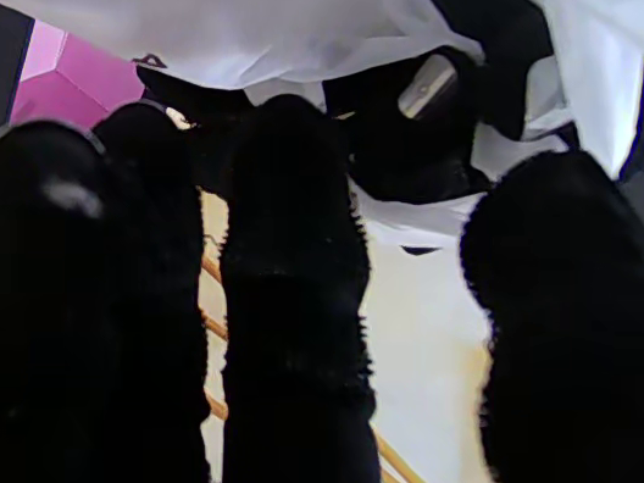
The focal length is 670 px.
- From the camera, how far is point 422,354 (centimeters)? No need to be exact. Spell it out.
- Sixty-three centimetres
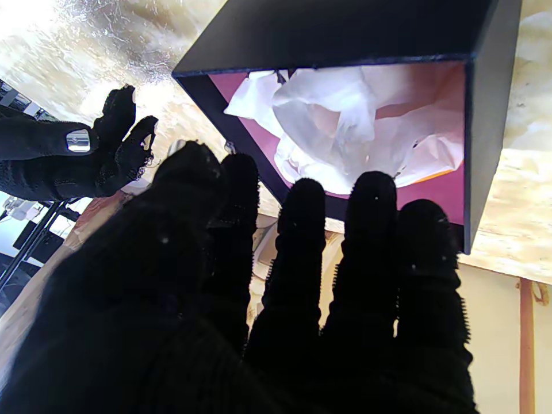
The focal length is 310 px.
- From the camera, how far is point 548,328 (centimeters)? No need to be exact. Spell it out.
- Thirty-three centimetres
